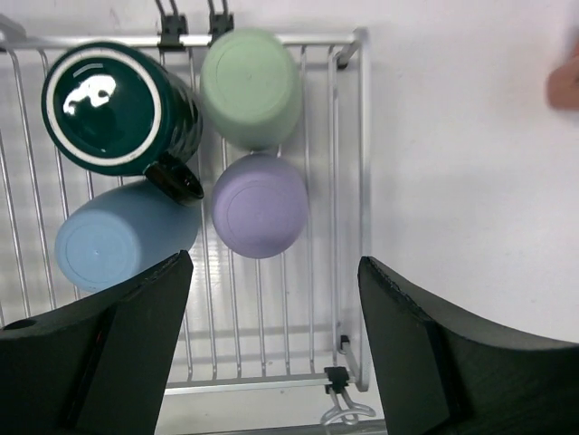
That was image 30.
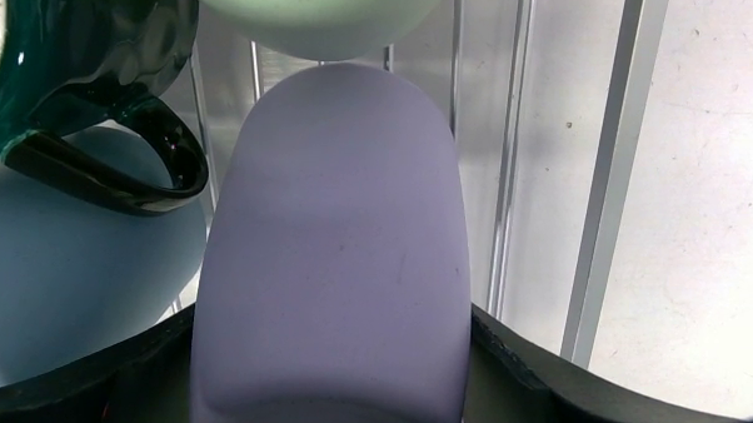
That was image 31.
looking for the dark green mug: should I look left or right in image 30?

left

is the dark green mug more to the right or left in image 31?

left

